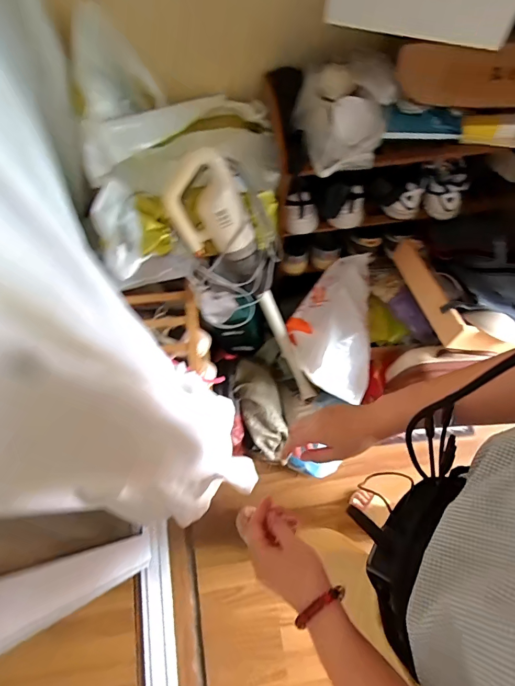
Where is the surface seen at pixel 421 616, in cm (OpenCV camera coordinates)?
(14.2, 23.8, 33.1)

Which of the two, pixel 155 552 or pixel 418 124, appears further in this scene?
pixel 155 552

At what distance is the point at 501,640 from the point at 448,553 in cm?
9.5

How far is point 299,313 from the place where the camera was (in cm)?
107.0

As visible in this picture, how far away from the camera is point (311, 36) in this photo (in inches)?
28.38

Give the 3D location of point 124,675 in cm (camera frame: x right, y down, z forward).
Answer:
(-40.3, 101.1, 115.7)

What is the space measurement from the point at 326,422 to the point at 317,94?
0.628 metres

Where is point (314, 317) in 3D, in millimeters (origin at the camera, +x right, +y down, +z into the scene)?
(160, -73, 1074)

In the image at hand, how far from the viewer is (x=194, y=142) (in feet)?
2.706

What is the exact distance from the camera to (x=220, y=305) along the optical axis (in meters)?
0.927

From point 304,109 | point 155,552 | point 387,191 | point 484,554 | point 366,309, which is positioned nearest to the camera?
point 484,554

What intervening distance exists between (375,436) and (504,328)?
1.877ft

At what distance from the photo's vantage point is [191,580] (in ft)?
4.076

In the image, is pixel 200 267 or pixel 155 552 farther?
pixel 155 552

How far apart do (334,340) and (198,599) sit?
3.097 ft

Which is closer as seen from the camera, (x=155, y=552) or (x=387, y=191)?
(x=387, y=191)

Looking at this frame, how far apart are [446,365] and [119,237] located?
2.650ft

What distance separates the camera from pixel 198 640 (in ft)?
3.955

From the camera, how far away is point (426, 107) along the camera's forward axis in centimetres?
75.2

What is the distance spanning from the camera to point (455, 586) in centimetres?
30.9

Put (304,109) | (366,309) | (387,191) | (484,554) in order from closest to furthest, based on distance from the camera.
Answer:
(484,554)
(304,109)
(387,191)
(366,309)

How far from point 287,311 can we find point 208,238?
50.7 centimetres

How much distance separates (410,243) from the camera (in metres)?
1.050
